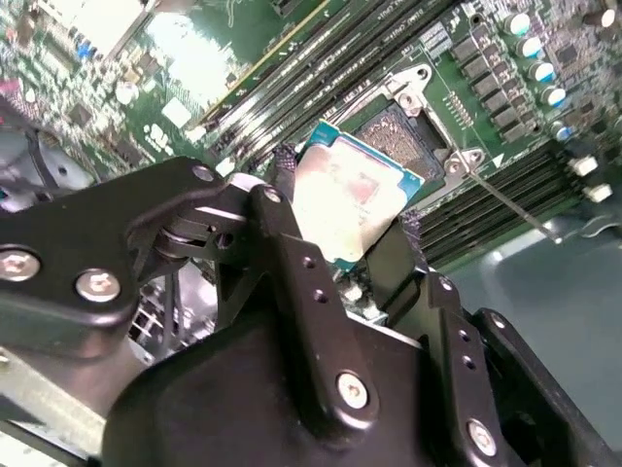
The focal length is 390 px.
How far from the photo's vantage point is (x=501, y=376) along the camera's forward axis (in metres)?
0.10

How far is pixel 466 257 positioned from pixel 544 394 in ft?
0.54

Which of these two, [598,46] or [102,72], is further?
[102,72]

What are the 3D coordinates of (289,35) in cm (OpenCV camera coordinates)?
(-0.9, -9.1, 17.7)

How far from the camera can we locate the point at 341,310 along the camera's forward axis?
0.08 meters

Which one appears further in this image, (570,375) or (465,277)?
(465,277)

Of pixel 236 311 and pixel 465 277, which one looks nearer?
pixel 236 311

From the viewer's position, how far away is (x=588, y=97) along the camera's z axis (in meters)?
0.19

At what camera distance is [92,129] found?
22.4 centimetres

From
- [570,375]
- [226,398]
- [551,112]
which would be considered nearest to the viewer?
[226,398]

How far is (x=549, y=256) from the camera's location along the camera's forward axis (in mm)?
217

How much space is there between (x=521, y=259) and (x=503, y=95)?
99mm

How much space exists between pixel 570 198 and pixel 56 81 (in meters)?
0.29

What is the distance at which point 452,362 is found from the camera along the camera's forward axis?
8.1 centimetres

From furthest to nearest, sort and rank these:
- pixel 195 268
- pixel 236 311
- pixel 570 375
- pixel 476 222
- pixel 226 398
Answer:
pixel 195 268
pixel 476 222
pixel 570 375
pixel 236 311
pixel 226 398

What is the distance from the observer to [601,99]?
0.627 ft

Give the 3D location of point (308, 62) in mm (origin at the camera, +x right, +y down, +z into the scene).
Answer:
(0, -84, 191)

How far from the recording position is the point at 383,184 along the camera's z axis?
5.51 inches

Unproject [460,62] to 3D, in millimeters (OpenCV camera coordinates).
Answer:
(74, -82, 187)

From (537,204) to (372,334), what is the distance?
0.602ft

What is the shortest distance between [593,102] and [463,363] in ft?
0.60

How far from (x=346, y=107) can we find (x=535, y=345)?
0.497ft

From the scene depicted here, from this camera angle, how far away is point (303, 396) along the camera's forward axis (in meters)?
0.06
